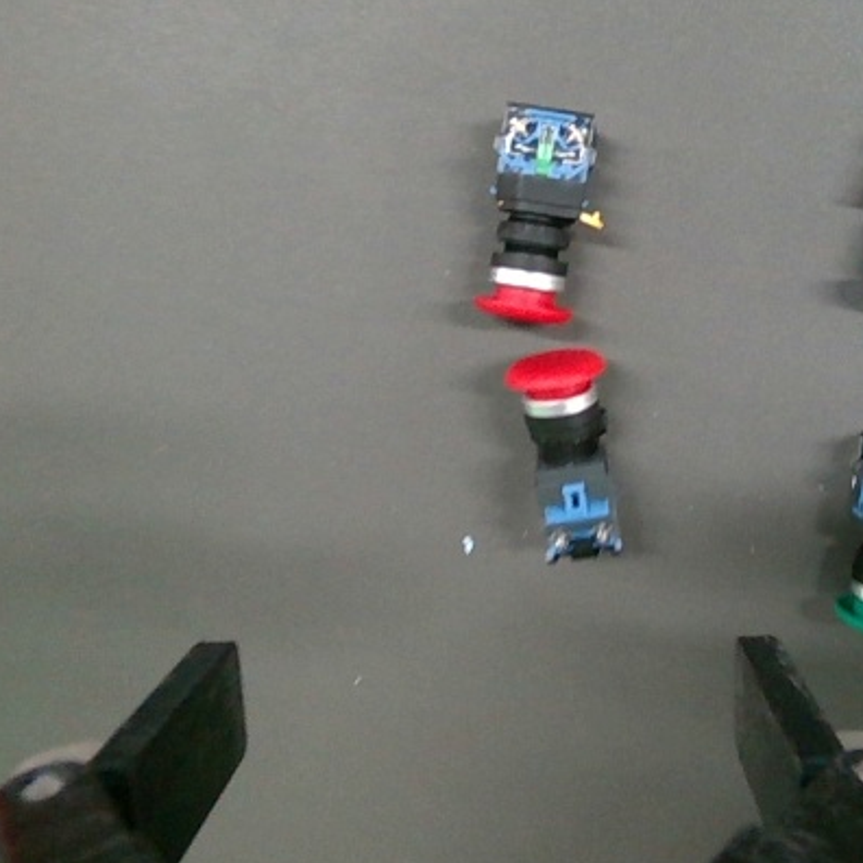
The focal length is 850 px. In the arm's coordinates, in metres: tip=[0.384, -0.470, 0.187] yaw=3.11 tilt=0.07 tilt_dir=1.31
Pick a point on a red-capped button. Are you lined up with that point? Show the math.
Red-capped button: at (550, 375)
Spot straight below the gripper: (528, 451)
Offset right in the picture ≈ 0.010 m
Offset up in the picture ≈ 0.038 m
Picture right, in the arm's axes = (cos(yaw), sin(yaw)) = (cos(3.11), sin(3.11)) = (-1.000, 0.032)
Picture up, in the arm's axes = (-sin(yaw), cos(yaw)) = (-0.032, -1.000)
Move = offset right × picture right + offset up × picture up = 0.010 × (-1.000, 0.032) + 0.038 × (-0.032, -1.000) = (-0.011, -0.038) m
Goal = tip + move = (0.384, -0.470) + (-0.011, -0.038) = (0.373, -0.508) m
Length of the move = √((-0.011)² + (-0.038)²) = 0.040 m
Lined up (within 0.02 m)? 0.040 ≥ 0.02, so no
